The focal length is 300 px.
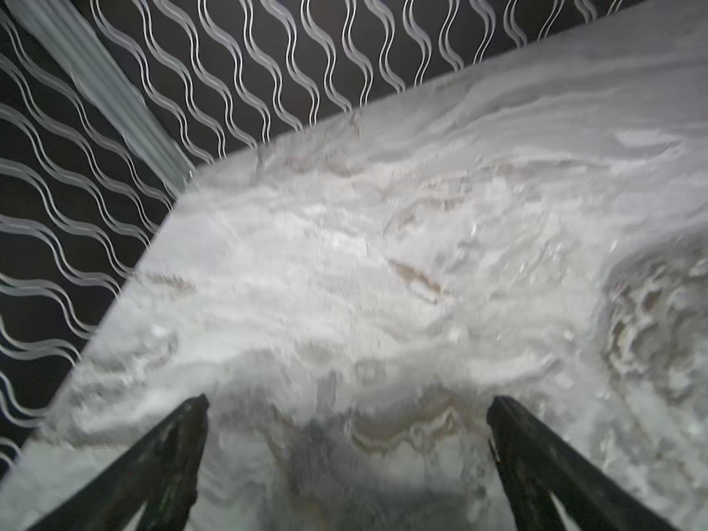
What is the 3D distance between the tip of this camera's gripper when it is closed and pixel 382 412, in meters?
0.062

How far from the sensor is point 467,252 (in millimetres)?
196

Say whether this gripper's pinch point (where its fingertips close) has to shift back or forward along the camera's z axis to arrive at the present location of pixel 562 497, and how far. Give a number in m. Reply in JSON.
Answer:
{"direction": "back", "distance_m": 0.026}

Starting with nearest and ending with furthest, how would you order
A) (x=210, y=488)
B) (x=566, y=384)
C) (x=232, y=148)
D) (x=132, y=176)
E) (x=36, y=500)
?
1. (x=566, y=384)
2. (x=210, y=488)
3. (x=36, y=500)
4. (x=132, y=176)
5. (x=232, y=148)

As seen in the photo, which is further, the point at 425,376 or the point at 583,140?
the point at 583,140

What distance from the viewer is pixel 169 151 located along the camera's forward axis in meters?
0.480

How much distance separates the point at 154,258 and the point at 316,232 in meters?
0.209

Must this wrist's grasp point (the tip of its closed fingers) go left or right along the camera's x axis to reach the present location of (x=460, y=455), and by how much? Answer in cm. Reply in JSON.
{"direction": "right", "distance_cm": 4.6}

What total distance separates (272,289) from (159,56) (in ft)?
1.310

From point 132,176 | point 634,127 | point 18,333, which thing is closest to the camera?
point 634,127

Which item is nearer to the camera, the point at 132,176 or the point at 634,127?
the point at 634,127

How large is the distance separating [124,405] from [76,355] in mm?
164

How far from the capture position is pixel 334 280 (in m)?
0.221

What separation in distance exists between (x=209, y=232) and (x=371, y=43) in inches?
12.67

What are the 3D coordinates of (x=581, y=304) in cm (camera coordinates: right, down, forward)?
(11.6, 1.8, 15.2)

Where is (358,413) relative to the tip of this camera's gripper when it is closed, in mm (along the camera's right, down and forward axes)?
(3, 25, 59)

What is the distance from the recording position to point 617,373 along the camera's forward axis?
0.427 ft

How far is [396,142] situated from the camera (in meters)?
0.315

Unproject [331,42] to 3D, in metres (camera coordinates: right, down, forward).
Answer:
(-0.031, -0.290, 0.396)

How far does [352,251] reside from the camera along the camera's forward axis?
0.234 m

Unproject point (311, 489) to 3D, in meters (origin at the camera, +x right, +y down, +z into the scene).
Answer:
(-0.020, 0.098, 0.143)

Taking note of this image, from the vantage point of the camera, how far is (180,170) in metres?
0.499

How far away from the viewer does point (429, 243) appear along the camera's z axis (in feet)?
0.695

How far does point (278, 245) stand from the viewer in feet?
0.893

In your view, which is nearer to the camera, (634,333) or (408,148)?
(634,333)

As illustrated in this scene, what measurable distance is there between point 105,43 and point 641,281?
620mm

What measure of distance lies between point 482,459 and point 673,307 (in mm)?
109
